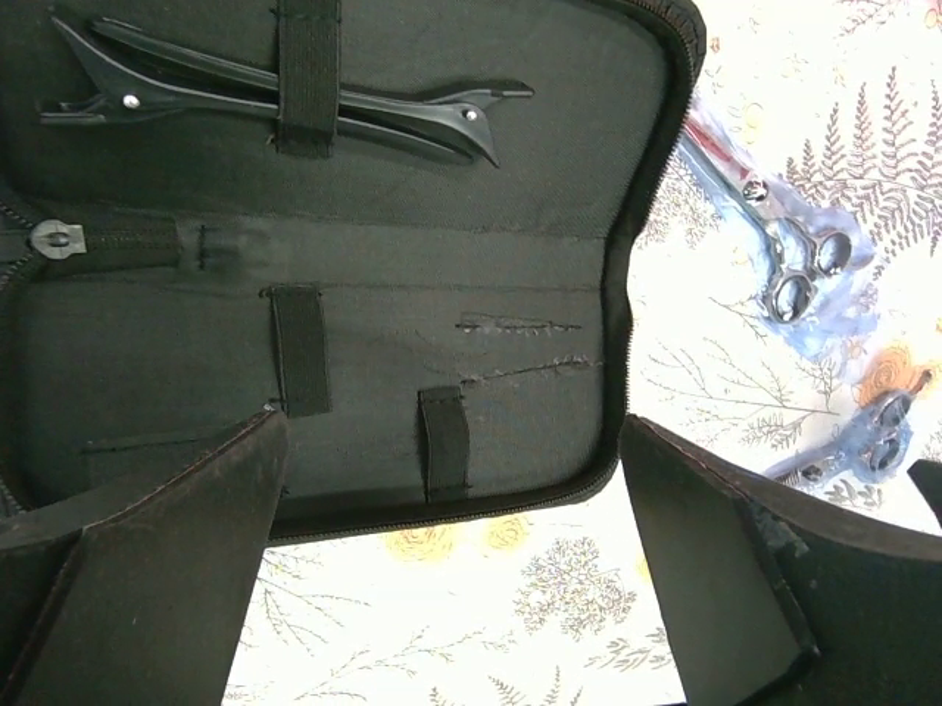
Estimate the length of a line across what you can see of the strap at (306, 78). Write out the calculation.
Real span ≈ 1.5 cm
Edge pixels: (281, 78), (339, 78)
Apparent span = 339 - 281 = 58 px
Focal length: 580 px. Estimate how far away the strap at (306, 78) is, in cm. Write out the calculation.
Distance from the camera = focal length * real span / apparent span = 580 * 1.5 / 58 = 15.0 cm
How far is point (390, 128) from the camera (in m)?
0.171
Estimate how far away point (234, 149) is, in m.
0.165
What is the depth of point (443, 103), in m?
0.168
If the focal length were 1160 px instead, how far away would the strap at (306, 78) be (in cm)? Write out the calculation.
Distance from the camera = focal length * real span / apparent span = 1160 * 1.5 / 58 = 30.0 cm
